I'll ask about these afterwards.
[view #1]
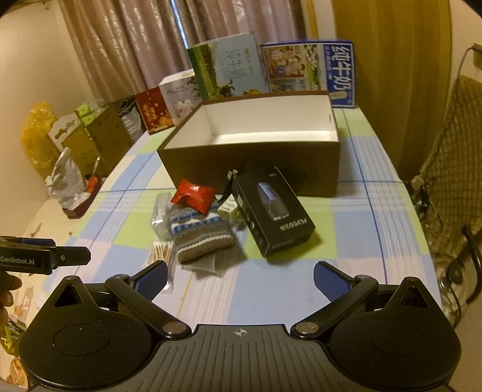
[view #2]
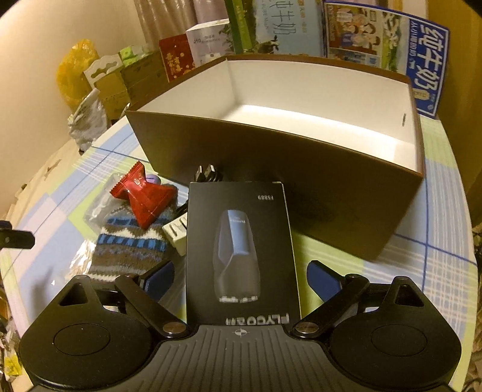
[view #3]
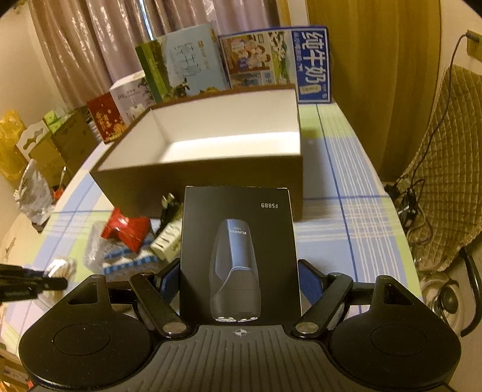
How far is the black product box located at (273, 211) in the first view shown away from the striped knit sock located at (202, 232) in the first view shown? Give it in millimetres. Roughly 112 mm.
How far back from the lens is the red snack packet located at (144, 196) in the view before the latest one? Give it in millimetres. It's 217 mm away.
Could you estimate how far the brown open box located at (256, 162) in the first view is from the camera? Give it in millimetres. It's about 384 mm away.
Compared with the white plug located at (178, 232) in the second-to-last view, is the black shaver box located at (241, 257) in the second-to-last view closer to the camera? yes
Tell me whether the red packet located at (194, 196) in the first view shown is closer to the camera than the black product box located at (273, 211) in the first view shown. no
